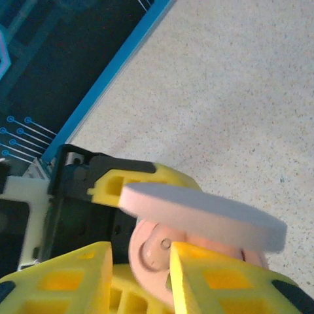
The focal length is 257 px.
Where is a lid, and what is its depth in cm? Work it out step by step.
Position in the image: (202, 216)
Opposite edges: (121, 190), (285, 239)
Span in the image = √((285 − 121)² + (239 − 190)²) = 171 px
True span ≈ 5.9 cm
Depth = focal length × true span / span in the image = 257 × 5.9 / 171 = 8.9 cm
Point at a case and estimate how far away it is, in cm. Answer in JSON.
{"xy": [152, 252], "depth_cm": 11.1}
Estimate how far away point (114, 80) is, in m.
0.68
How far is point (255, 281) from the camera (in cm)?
6.2
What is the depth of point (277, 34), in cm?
45.6
